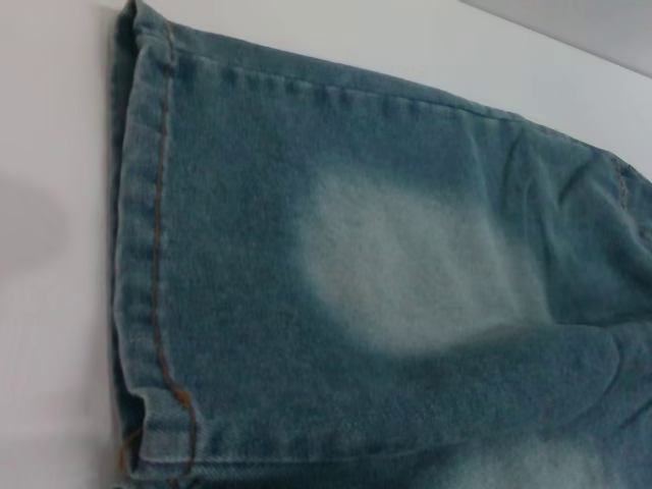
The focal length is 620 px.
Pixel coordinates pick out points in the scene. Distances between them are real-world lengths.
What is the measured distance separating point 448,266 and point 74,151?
187 mm

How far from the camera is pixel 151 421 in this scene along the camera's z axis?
0.595ft

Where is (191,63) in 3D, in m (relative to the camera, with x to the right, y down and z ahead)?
(-0.054, -0.077, 0.263)

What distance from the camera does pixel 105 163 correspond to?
9.00 inches

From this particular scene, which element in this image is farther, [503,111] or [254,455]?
[503,111]

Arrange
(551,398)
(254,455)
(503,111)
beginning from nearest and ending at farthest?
(254,455)
(551,398)
(503,111)

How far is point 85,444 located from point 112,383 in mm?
20

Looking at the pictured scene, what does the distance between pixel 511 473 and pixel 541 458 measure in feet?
0.080

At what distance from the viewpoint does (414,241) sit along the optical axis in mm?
311

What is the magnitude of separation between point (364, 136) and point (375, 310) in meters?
0.094

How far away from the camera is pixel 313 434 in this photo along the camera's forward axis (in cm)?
21.0

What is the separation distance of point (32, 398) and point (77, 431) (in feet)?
0.055

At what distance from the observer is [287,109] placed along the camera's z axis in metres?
0.290

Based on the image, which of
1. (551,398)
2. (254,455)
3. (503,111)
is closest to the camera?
(254,455)

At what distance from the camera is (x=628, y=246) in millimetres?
432

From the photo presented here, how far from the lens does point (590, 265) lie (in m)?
0.405

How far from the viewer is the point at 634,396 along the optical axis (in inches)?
14.38

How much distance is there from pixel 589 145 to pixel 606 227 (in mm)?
69

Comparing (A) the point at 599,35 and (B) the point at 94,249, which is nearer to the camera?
(B) the point at 94,249

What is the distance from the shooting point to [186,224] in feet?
0.772

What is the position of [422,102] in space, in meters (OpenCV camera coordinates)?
(0.058, -0.082, 0.353)

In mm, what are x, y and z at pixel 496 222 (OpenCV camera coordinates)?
(103, -14, 361)

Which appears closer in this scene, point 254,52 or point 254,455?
point 254,455
